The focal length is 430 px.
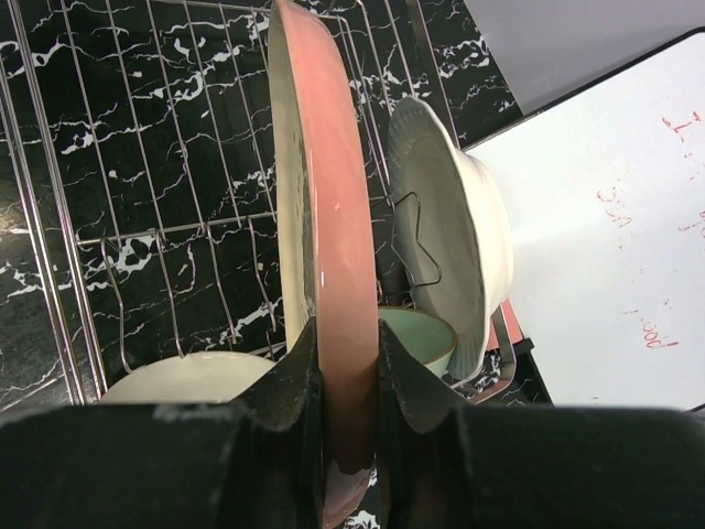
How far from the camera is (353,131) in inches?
3.99

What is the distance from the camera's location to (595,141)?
17.47 inches

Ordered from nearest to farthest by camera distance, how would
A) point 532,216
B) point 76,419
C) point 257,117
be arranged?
point 76,419 → point 257,117 → point 532,216

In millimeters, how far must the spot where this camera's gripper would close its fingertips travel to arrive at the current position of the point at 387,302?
296

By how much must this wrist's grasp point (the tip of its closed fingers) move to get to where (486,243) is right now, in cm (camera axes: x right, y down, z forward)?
(7.3, -3.4, 8.9)

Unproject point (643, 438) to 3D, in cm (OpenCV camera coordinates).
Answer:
(2.1, 1.3, 3.2)

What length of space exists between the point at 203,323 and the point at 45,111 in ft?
0.649

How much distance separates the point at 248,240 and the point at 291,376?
30.5 cm

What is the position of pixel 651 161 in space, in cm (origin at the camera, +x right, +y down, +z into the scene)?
(31.1, -11.4, 45.0)

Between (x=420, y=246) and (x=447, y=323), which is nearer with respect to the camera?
(x=447, y=323)

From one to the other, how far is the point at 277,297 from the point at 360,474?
29.2 centimetres

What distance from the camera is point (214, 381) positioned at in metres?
0.292

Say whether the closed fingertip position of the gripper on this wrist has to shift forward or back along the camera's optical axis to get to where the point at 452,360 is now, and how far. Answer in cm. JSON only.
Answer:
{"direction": "forward", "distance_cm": 15.5}

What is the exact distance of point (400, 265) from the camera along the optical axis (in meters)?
0.458

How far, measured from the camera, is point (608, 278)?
1.576 ft

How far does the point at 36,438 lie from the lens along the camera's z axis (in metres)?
0.032

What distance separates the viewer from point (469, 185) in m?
0.243

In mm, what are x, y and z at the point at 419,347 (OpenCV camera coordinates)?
(46, 58, 319)

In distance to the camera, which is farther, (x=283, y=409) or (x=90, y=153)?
(x=90, y=153)

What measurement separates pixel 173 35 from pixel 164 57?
0.080 feet

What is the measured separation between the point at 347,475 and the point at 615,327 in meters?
0.496

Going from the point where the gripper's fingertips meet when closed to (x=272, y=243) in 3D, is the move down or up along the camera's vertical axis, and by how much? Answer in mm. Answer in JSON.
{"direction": "up", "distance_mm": 43}

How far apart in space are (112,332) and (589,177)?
471 millimetres

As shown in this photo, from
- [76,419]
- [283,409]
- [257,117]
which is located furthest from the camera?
[257,117]

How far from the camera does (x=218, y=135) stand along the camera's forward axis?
38.3 centimetres

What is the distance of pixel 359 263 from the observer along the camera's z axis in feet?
0.319
